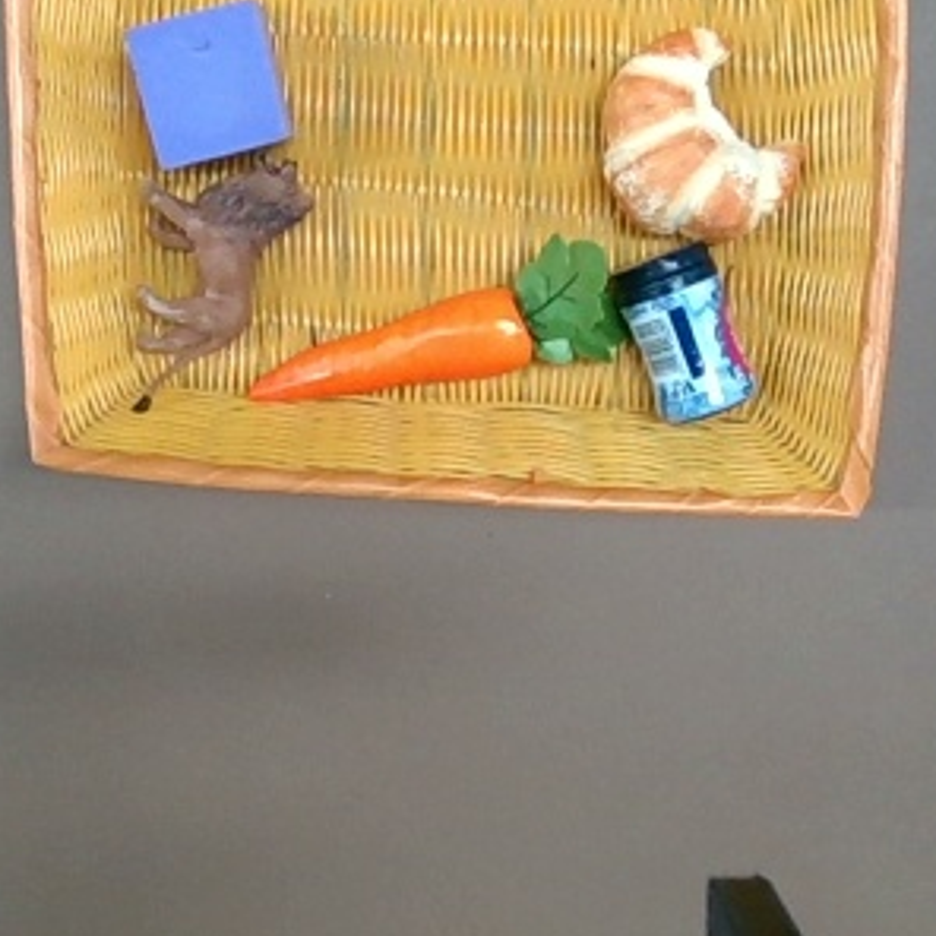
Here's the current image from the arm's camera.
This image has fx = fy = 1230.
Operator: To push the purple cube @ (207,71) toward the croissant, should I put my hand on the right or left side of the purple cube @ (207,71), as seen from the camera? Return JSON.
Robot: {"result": "left"}
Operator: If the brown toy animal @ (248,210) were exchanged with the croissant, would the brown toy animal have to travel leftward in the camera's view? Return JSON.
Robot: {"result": "no"}
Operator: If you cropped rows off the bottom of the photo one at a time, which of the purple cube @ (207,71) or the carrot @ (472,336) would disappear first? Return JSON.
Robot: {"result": "the carrot"}
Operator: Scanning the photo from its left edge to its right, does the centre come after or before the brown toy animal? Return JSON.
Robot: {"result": "after"}
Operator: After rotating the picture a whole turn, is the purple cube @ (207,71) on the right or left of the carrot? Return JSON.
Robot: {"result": "left"}
